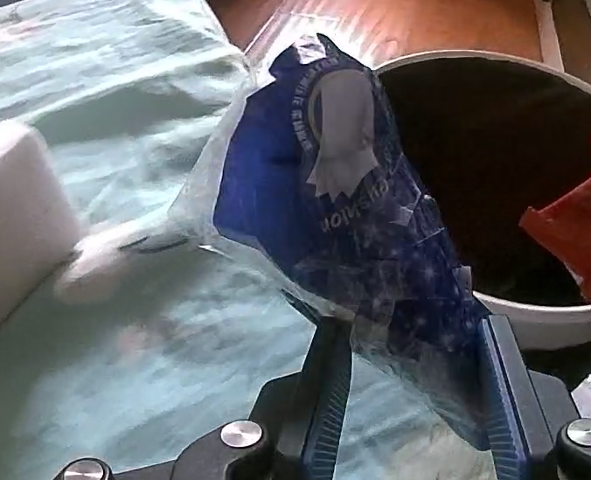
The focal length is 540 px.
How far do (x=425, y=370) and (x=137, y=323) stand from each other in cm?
11.0

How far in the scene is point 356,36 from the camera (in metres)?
1.22

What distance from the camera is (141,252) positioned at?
0.20 metres

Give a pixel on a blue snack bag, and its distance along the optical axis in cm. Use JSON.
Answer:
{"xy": [350, 201], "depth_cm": 9.6}

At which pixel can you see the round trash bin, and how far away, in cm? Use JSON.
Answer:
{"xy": [546, 323], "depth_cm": 19.6}

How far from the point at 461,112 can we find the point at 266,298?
0.22m

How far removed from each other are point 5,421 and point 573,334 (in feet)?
0.71

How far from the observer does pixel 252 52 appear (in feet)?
3.80

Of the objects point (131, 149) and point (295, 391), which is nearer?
point (295, 391)

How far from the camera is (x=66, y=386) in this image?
165 millimetres

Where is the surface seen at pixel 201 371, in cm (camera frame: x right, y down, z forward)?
(-3.1, 4.2, 17.0)

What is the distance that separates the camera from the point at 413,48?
3.931 feet

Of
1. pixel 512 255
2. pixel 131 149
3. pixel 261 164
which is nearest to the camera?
pixel 261 164

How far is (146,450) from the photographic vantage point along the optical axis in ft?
0.50

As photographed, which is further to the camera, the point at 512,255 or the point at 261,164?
the point at 512,255

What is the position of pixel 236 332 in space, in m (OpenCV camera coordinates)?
(-0.020, 0.031, 0.179)

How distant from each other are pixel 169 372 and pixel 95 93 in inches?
5.91

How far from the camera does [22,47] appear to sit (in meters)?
0.29

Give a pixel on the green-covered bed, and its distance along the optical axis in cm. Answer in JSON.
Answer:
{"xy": [100, 87], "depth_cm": 25.6}

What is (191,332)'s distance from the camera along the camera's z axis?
17.9cm
